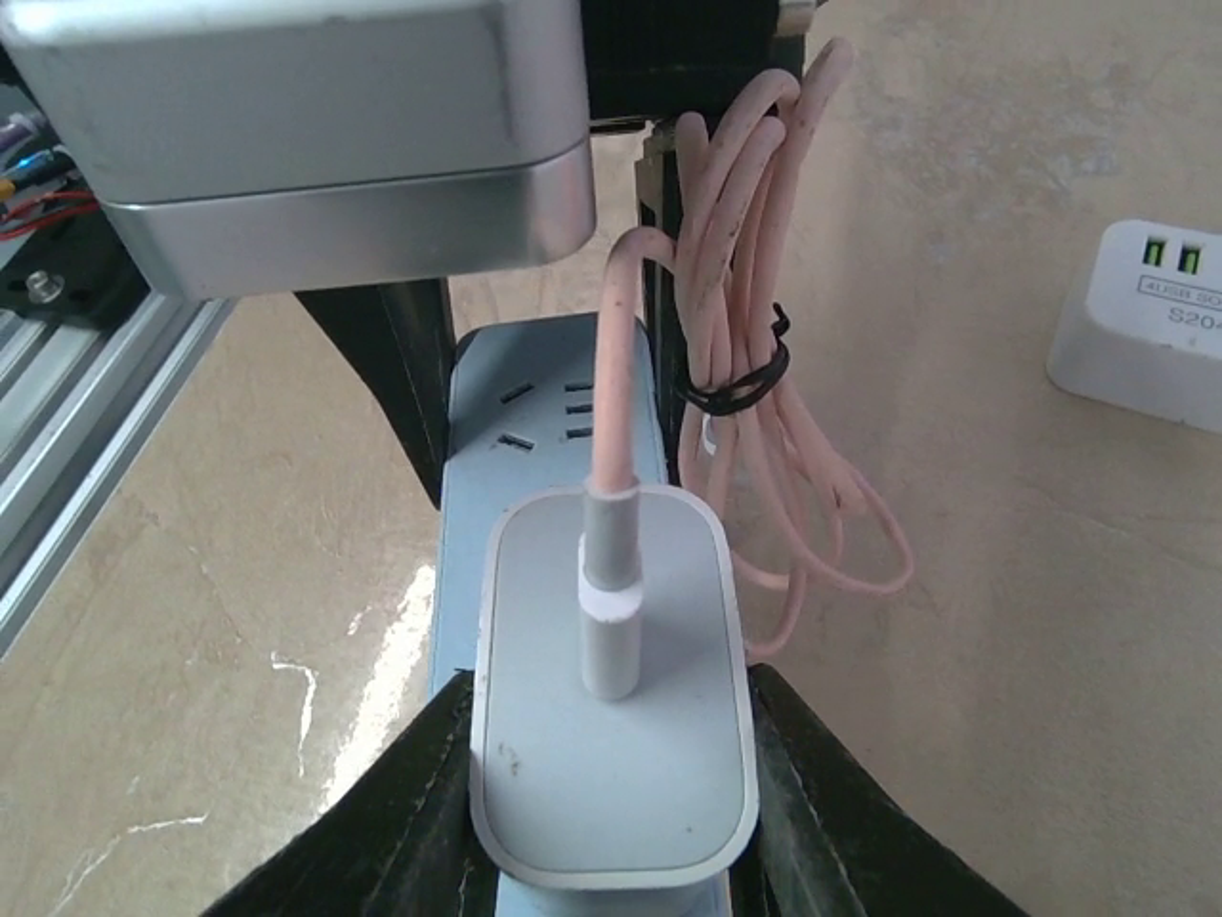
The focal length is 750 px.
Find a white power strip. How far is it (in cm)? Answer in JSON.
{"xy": [1138, 333], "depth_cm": 21.2}
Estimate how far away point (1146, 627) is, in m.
0.200
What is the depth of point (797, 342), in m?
0.264
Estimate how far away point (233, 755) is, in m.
0.217
